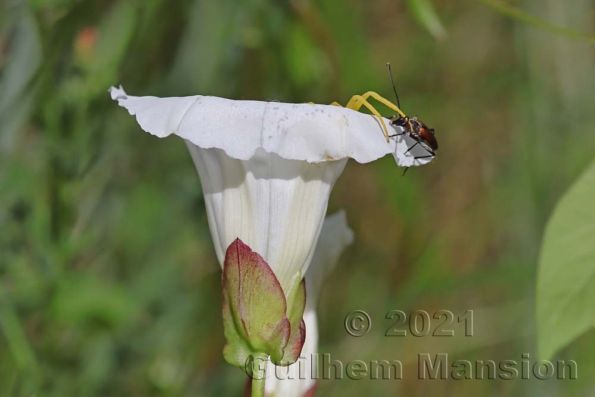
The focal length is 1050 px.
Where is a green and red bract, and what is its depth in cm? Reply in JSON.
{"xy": [259, 310], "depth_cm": 15.9}
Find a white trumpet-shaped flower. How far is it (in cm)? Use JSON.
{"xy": [267, 165], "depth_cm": 15.9}
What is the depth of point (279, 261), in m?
0.16
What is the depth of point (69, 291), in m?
0.23
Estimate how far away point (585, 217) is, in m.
0.16
